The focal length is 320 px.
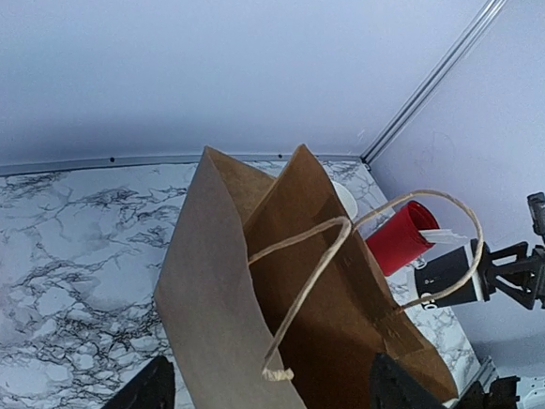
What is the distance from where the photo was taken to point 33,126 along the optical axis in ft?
1.402

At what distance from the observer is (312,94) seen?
674mm

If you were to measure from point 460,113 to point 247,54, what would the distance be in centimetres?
59.8

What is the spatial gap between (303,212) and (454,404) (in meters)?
0.659

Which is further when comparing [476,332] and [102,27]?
[476,332]

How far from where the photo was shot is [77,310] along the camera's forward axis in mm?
375

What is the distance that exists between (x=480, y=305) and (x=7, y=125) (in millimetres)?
1153

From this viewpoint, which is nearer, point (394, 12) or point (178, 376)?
point (178, 376)

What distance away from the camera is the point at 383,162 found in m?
0.972

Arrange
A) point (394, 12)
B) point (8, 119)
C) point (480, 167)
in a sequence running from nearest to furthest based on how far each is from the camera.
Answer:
point (8, 119) → point (394, 12) → point (480, 167)

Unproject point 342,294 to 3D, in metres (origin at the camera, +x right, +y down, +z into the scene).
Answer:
(0.056, 0.070, 0.239)

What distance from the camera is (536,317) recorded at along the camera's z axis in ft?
1.904

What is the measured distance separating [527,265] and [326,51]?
0.516 metres

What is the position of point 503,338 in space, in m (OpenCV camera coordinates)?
(0.632, 0.363, 0.655)

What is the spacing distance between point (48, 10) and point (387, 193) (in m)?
0.977

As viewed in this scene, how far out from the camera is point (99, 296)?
0.403 metres

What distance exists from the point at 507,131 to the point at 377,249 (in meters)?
0.460

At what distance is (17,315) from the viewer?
1.063ft

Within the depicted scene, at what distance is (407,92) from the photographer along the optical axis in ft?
2.629

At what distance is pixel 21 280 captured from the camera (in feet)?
1.159

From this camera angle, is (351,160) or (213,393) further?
(351,160)

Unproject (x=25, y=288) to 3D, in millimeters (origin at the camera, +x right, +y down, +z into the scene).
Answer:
(-357, 121, 352)

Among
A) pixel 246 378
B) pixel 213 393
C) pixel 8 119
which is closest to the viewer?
pixel 246 378
